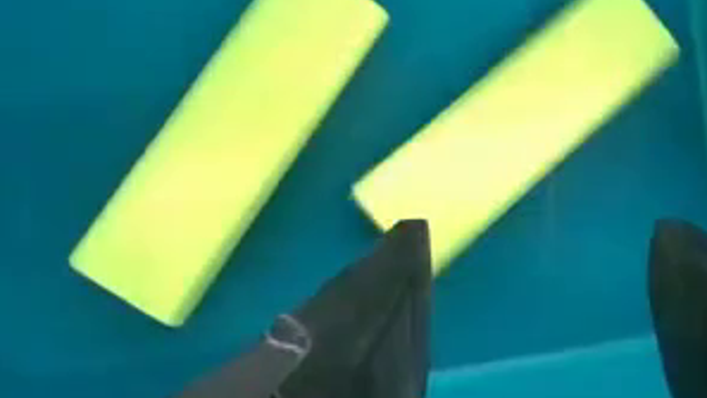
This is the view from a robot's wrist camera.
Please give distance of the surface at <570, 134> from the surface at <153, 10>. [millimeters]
~93 mm
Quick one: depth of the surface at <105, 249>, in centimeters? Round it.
~16 cm
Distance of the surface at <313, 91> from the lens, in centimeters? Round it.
~16 cm
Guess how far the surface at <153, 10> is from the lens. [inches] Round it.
~7 in
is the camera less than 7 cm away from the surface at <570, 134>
no
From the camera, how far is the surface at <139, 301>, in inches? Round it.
~6 in
